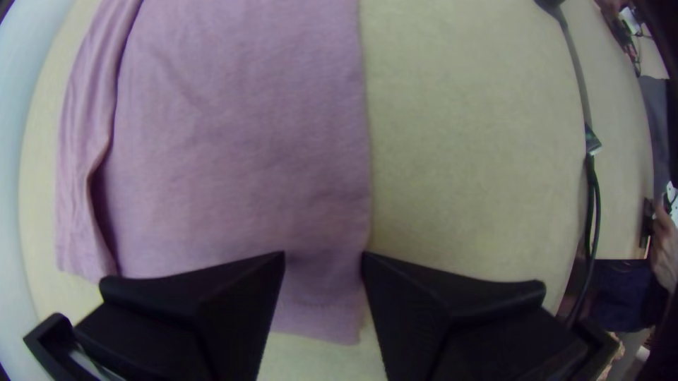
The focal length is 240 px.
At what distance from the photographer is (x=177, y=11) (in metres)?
0.12

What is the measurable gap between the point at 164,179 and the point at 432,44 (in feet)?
0.58

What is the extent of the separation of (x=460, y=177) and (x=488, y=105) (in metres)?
0.05

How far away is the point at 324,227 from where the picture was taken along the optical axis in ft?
0.39

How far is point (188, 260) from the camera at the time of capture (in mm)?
124

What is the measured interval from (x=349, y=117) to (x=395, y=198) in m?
0.05

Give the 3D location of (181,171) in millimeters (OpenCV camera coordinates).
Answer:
(-80, -14, 123)

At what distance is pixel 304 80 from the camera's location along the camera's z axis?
11.7 centimetres

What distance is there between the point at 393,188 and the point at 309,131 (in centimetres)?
5.0

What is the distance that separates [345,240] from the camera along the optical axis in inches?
4.64

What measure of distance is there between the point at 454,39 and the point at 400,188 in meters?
0.10

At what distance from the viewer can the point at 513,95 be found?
0.356 feet

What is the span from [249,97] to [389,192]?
8.8 centimetres

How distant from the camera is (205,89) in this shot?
121 millimetres

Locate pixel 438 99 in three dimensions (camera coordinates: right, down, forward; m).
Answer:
(0.063, -0.051, 0.113)

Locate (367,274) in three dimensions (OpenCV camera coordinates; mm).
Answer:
(20, 34, 100)

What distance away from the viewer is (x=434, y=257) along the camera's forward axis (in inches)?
4.52

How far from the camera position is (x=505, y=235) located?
11.1 centimetres
